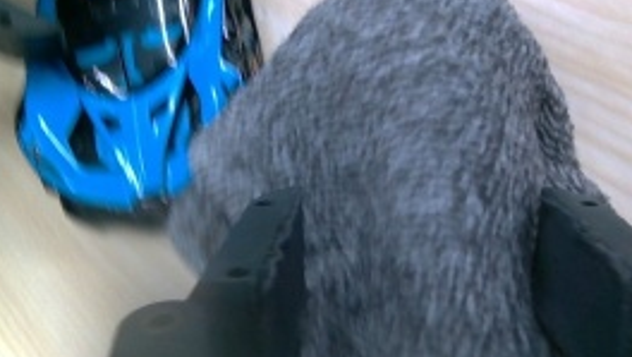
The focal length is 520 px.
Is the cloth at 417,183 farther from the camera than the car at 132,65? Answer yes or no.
no
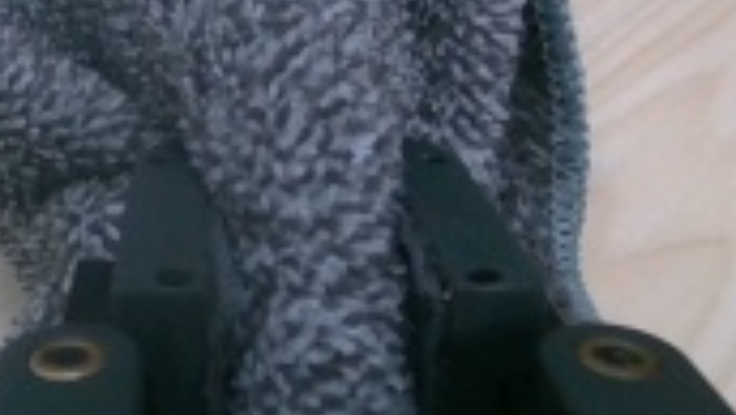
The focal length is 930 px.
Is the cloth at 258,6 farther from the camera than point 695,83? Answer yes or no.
no
